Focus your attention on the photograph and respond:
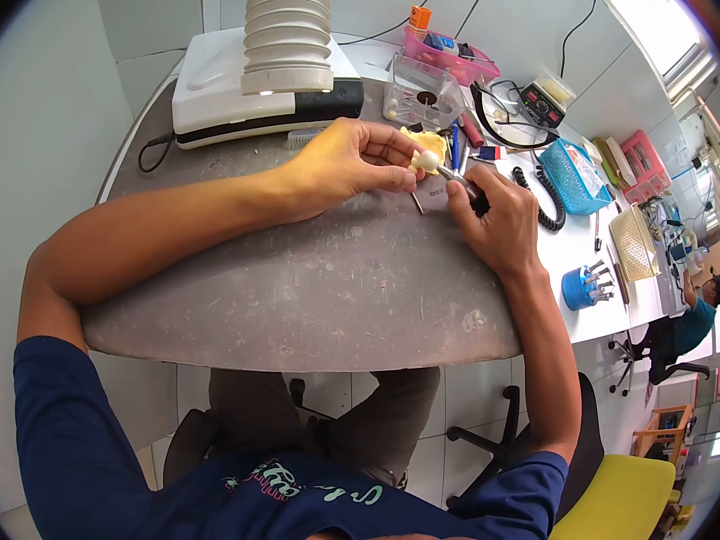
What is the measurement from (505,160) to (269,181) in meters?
0.36

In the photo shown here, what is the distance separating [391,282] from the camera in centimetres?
24.5

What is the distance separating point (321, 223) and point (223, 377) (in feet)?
1.26

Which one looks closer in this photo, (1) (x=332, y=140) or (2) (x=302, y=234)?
(1) (x=332, y=140)

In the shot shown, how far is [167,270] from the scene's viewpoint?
195 mm

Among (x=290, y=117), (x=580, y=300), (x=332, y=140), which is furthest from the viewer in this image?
(x=580, y=300)

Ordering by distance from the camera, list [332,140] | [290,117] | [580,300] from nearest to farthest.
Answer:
[332,140], [290,117], [580,300]

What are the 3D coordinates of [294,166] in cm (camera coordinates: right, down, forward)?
(-4.7, -7.6, 18.9)

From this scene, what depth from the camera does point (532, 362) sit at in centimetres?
25.2

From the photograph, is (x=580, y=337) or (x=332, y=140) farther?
(x=580, y=337)

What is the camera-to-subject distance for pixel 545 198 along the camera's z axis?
0.38 m

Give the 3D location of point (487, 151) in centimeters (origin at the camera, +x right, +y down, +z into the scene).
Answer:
(18.0, -16.8, 33.6)

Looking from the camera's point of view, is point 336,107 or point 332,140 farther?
point 336,107

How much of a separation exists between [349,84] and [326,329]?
0.783 feet

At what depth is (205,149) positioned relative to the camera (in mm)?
238

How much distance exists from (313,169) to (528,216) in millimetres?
198

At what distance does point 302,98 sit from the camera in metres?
0.23

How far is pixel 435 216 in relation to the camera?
0.28m

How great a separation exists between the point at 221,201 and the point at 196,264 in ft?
0.22

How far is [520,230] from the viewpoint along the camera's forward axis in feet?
0.75

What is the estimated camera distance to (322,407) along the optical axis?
88.3 centimetres

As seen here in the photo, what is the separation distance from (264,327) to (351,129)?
175 millimetres

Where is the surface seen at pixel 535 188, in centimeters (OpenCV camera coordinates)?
(29.0, -13.6, 37.7)
